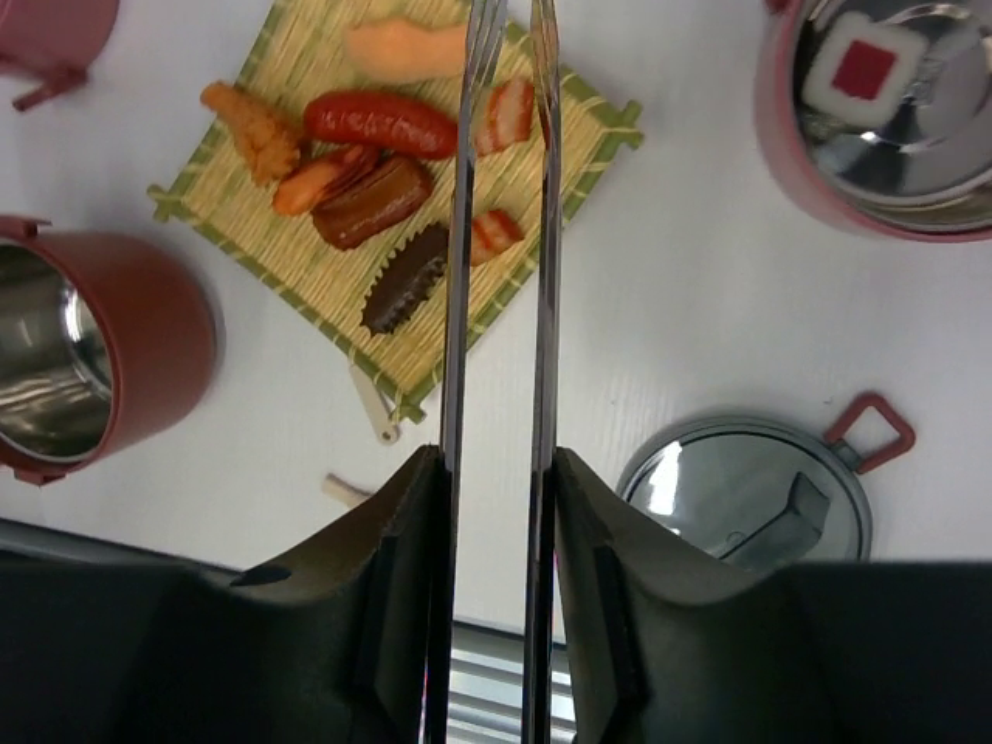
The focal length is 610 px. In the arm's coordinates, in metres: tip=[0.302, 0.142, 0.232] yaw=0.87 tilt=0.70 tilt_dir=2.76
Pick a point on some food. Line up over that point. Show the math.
Food: at (394, 123)
Spot straight below the gripper: (595, 334)
Offset right in the picture ≈ -0.104 m
Offset up in the picture ≈ 0.116 m
Picture right, in the arm's axes = (cos(yaw), sin(yaw)) = (cos(0.87), sin(0.87)) = (0.645, 0.764)
Picture up, in the arm's axes = (-sin(yaw), cos(yaw)) = (-0.764, 0.645)
Move = offset right × picture right + offset up × picture up = -0.104 × (0.645, 0.764) + 0.116 × (-0.764, 0.645) = (-0.156, -0.005) m
Target = tip + move = (0.302, 0.142) + (-0.156, -0.005) = (0.146, 0.137) m
Distance to move = √((-0.156)² + (-0.005)²) = 0.156 m
Lined up already (within 0.02 m)? 0.156 ≥ 0.02, so no
